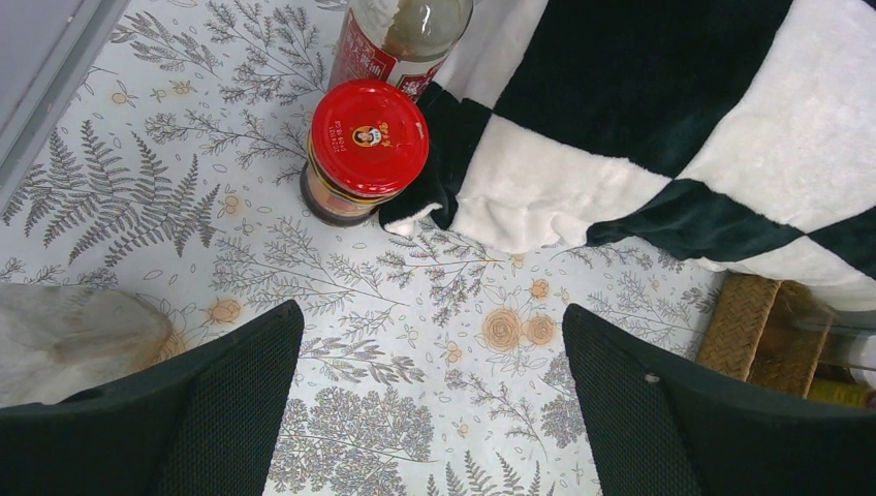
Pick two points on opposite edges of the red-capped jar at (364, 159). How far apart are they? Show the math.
Real size ≈ 6.2 cm
Edge pixels: (319, 104), (393, 195)
Size in the image = √((393 − 319)² + (195 − 104)²) = 117 px
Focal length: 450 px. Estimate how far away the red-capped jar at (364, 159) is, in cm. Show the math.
Distance from the camera = focal length × real size / size in the image = 450 × 6.2 / 117 = 23.8 cm
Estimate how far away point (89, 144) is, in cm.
31.1
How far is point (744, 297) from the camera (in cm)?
46.7
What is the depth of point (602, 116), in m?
0.296
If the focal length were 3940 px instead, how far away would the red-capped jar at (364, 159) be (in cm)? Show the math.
Distance from the camera = focal length × real size / size in the image = 3940 × 6.2 / 117 = 208.8 cm
